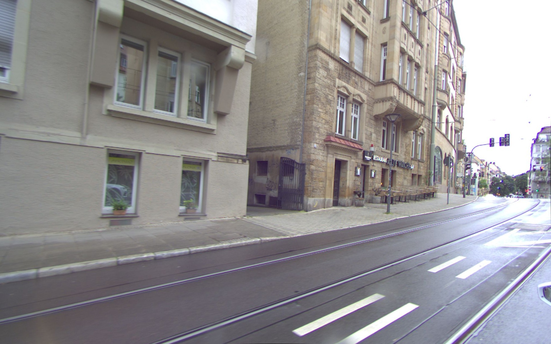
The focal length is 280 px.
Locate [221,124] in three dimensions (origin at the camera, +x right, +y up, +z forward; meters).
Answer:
(-1.90, 1.61, 9.49)

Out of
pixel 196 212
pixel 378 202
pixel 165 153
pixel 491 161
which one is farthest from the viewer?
pixel 491 161

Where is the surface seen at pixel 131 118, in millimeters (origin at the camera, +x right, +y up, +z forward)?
(-4032, 1469, 7812)

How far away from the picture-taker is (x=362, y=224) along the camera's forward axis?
9.26m

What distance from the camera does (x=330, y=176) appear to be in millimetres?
13374

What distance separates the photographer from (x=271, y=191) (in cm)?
1383

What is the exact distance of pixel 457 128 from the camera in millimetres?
39562

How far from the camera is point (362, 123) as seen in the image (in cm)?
1565

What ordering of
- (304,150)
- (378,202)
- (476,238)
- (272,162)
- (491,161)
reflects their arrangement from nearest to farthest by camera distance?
1. (476,238)
2. (304,150)
3. (272,162)
4. (378,202)
5. (491,161)

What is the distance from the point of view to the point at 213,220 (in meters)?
8.71

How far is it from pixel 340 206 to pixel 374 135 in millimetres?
5796

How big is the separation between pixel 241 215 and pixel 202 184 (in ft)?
5.35

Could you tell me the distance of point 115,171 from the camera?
8079mm

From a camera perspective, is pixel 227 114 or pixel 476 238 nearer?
pixel 476 238

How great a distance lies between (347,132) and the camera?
572 inches

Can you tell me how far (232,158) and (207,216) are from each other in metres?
2.04

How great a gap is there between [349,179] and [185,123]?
903 centimetres

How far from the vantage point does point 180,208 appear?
8.99m

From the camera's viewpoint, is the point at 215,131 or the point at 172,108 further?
the point at 215,131

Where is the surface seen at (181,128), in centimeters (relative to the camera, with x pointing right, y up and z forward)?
(-294, 135, 866)

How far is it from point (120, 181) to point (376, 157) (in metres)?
13.6

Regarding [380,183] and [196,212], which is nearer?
[196,212]

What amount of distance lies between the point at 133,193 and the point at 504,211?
15.2 metres
